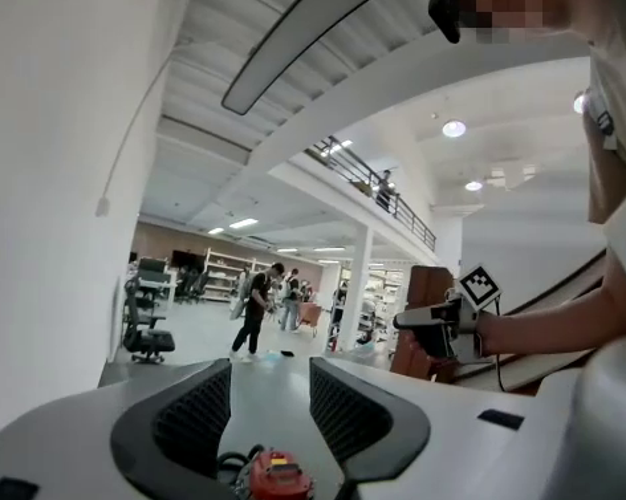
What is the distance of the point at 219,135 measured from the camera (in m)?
1.928

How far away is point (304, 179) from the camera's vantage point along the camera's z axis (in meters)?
2.598

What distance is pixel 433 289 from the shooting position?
74.5 centimetres

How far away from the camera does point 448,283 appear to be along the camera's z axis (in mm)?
735

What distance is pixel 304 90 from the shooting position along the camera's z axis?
1.383 meters

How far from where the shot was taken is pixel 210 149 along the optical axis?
6.278 feet

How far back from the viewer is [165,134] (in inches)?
62.54

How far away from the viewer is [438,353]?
1.158ft
